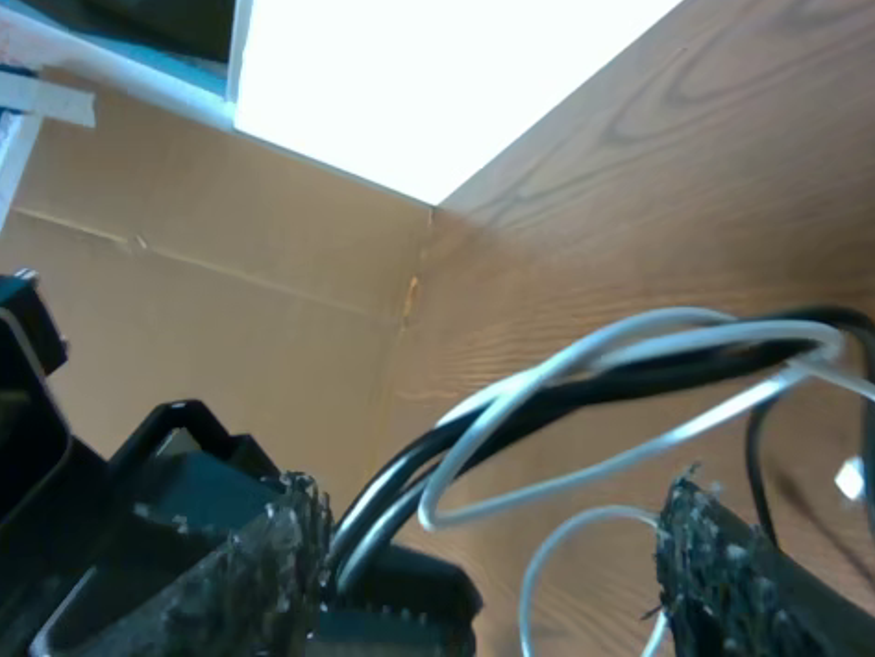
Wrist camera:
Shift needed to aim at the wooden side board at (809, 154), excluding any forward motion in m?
0.196 meters right / 0.014 meters up
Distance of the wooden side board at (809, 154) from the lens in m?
About 0.355 meters
